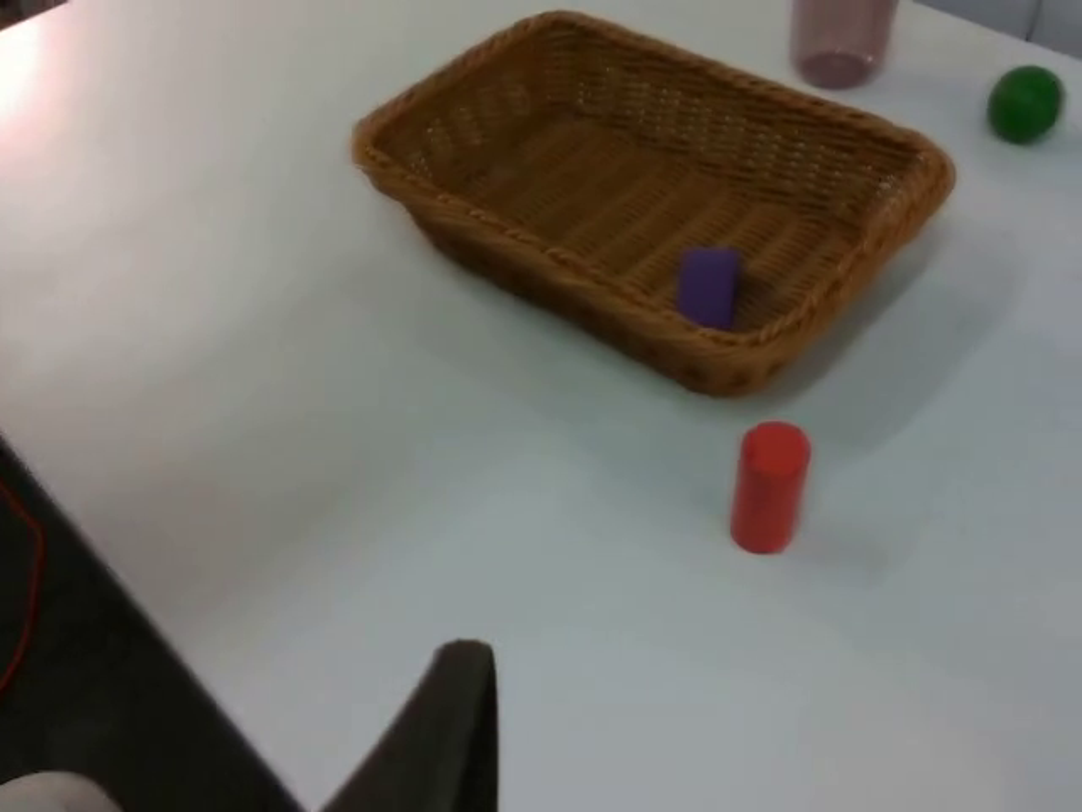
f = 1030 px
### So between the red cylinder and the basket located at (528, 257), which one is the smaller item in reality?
the red cylinder

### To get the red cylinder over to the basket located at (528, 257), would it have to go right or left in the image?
left

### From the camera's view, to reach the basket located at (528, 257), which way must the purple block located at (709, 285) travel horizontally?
left

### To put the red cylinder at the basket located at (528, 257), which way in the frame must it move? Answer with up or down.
up

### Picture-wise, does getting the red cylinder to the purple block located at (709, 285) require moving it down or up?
up

